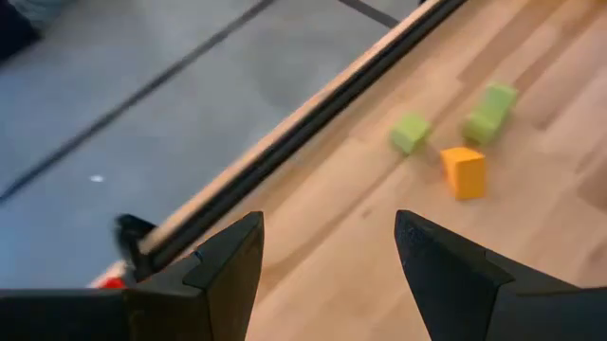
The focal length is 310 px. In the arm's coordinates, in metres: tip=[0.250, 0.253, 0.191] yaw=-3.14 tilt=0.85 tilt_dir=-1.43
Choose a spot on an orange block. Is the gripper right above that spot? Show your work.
Orange block: at (462, 160)
Where the gripper would land: (350, 293)
Error right in the picture ≈ 0.116 m
Error up in the picture ≈ 0.115 m
Picture right, in the arm's axes = (cos(yaw), sin(yaw)) = (cos(-3.14), sin(-3.14)) = (-1.000, -0.002)
Picture up, in the arm's axes = (-sin(yaw), cos(yaw)) = (0.002, -1.000)
Move = error right × picture right + error up × picture up = 0.116 × (-1.000, -0.002) + 0.115 × (0.002, -1.000) = (-0.116, -0.115) m
New position = tip + move = (0.250, 0.253) + (-0.116, -0.115) = (0.134, 0.138) m
Length of the move = √((-0.116)² + (-0.115)²) = 0.163 m
Lined up (within 0.02 m)? 0.163 ≥ 0.02, so no
